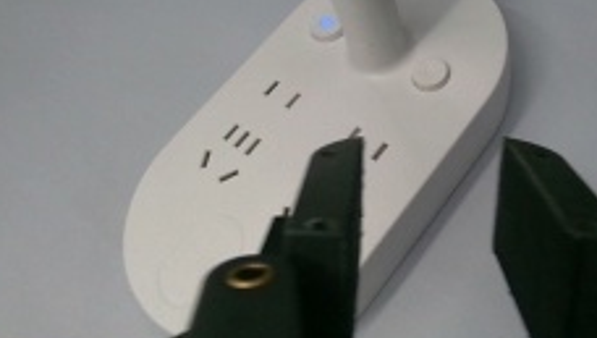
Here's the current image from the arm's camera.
Q1. Quick one: depth of point (189, 35) (millimeters)?
A1. Depth: 310 mm.

Q2. How far off is the plain white round button from whoever took this picture (millimeters)?
A2. It's 209 mm away.

Q3. What depth does the camera see point (48, 40) at (millimeters)?
A3. Estimated at 348 mm.

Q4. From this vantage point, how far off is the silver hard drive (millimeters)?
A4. This image doesn't seem to have a silver hard drive in it.

